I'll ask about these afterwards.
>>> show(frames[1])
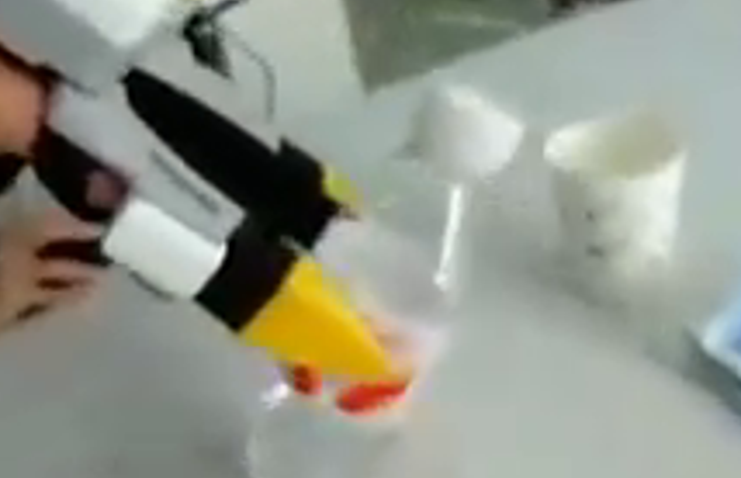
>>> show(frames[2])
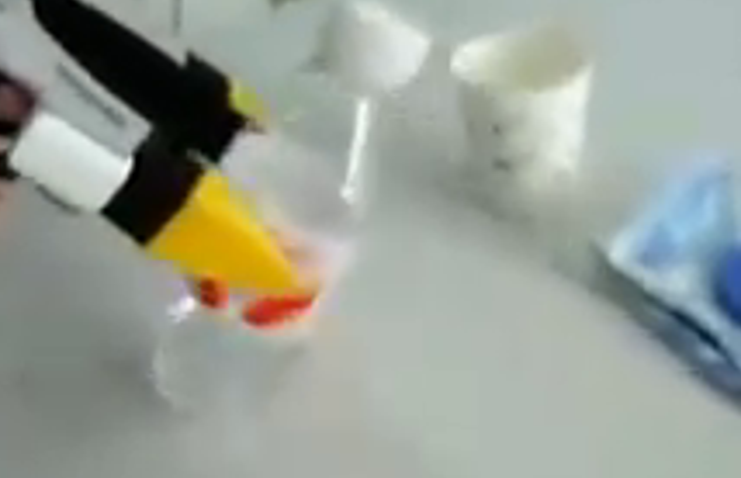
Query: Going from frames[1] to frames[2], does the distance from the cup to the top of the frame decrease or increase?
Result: decrease
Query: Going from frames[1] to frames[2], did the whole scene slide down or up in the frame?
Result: up
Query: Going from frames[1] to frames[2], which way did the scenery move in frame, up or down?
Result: up
